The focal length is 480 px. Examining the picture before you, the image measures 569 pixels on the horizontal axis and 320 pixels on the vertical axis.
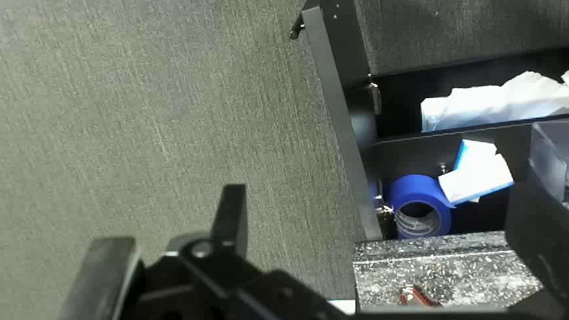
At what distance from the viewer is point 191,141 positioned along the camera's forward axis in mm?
1474

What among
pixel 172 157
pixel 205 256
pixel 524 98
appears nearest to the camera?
pixel 205 256

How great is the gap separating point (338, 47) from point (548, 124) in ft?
1.484

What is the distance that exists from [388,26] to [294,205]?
2.027 ft

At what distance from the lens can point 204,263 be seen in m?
0.110

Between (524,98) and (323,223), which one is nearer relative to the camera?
(524,98)

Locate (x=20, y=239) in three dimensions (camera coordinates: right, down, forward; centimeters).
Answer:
(-93.0, 28.0, 173.4)

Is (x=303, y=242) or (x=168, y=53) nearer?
(x=168, y=53)

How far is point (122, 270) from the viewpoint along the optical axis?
106mm

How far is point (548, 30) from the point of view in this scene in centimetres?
118.3

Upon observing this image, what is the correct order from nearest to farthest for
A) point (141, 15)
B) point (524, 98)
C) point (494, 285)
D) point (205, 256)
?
point (205, 256), point (494, 285), point (524, 98), point (141, 15)

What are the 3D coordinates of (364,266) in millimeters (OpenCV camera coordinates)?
(90, 120, 543)

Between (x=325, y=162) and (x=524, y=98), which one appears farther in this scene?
(x=325, y=162)

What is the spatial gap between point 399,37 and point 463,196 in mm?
566

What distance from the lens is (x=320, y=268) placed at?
163.0 centimetres

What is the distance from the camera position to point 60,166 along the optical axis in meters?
1.574

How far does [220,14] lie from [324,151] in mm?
485

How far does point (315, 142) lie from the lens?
141.9 centimetres

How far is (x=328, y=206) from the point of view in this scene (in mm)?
1515

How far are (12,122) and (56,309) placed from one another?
2.528 ft

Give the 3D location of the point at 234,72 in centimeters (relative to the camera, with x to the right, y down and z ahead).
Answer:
(-13.9, -24.7, 135.5)

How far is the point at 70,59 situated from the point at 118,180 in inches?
15.85

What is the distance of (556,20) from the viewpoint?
3.835 feet
